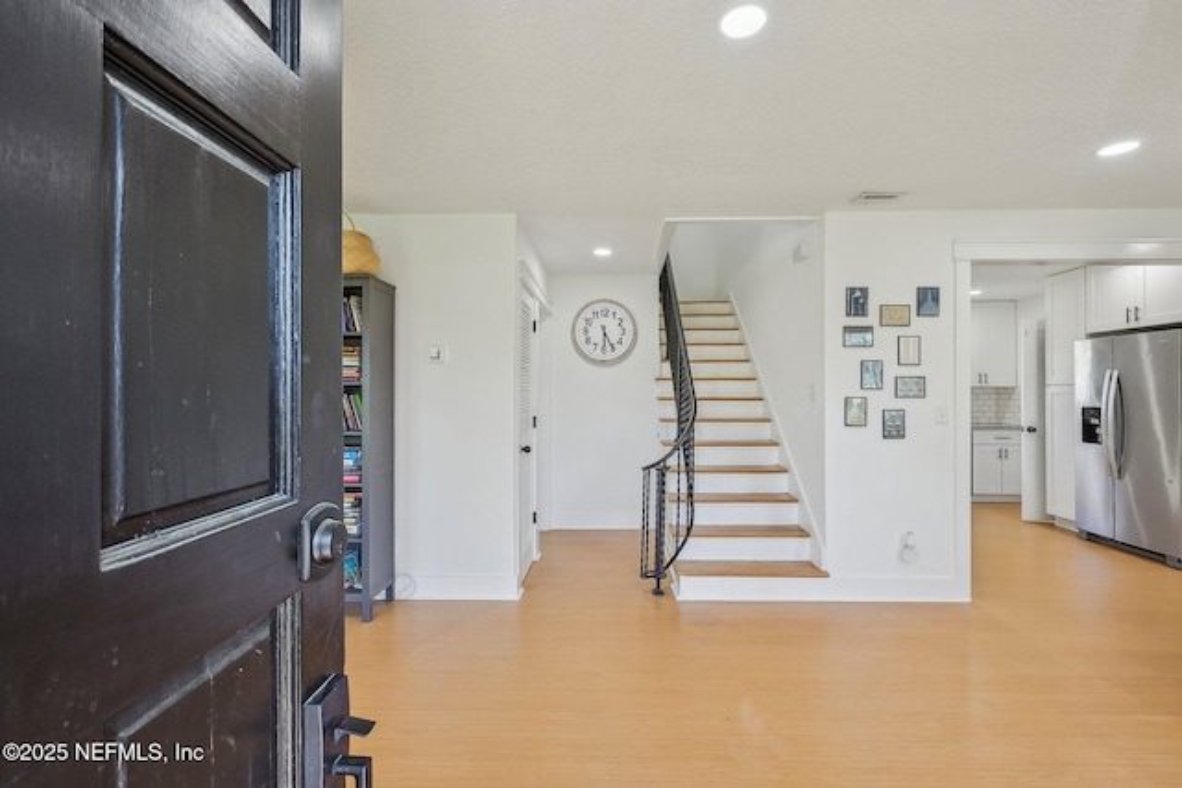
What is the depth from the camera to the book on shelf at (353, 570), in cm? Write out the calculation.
Edges: (353, 546), (354, 588)
True size across the line of sight: about 24.6 cm
Size in the image = sqrt((354 - 353)^2 + (588 - 546)^2) = 42 px
Focal length: about 570 px
Distance from the camera = focal length * true size / size in the image = 570 * 24.6 / 42 = 333.9 cm
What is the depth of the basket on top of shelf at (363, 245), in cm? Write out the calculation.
Edges: (348, 213), (348, 275)
True size across the line of sight: about 34.4 cm
Size in the image = 275 - 213 = 62 px
Distance from the camera = focal length * true size / size in the image = 570 * 34.4 / 62 = 316.3 cm
